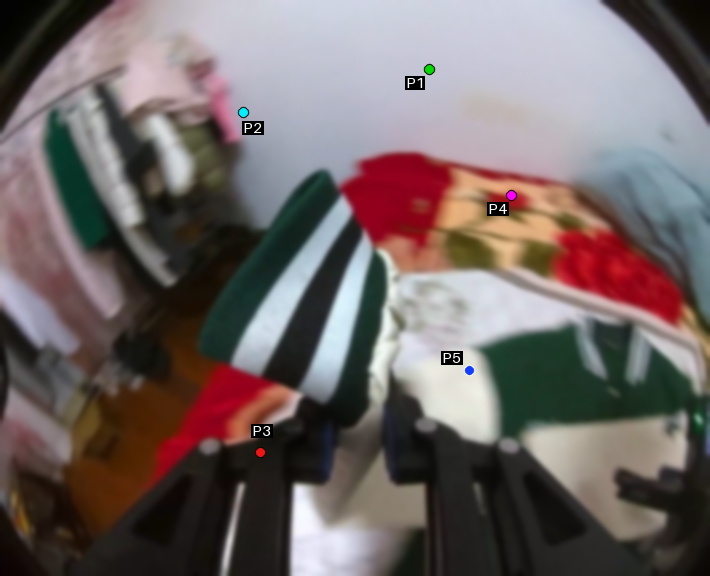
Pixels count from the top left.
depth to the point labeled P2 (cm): 96.8
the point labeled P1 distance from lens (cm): 64.9
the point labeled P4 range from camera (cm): 65.7
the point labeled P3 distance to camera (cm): 6.0
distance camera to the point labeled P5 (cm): 33.0
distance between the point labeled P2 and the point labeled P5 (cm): 132.7
